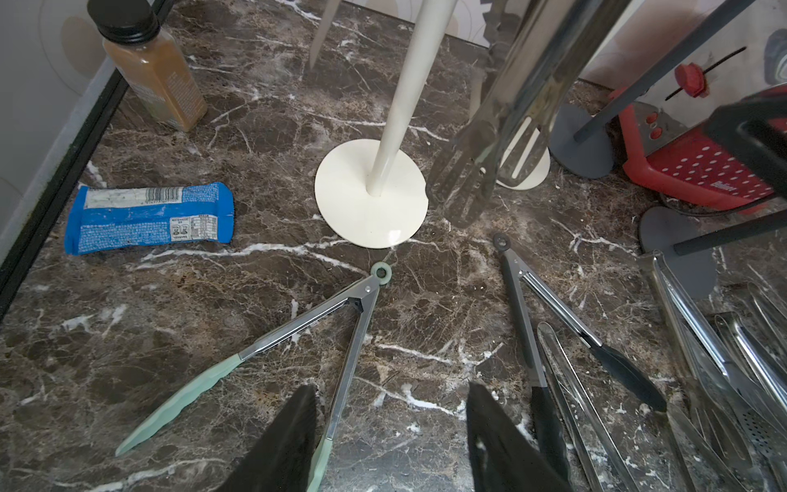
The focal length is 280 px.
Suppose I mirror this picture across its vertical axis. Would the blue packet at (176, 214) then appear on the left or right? right
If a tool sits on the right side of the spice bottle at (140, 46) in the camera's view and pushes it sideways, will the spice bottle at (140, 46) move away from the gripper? yes
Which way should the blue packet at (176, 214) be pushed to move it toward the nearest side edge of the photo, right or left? left
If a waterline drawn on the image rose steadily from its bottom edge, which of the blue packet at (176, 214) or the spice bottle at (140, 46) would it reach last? the spice bottle
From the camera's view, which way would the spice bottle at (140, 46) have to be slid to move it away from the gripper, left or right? left
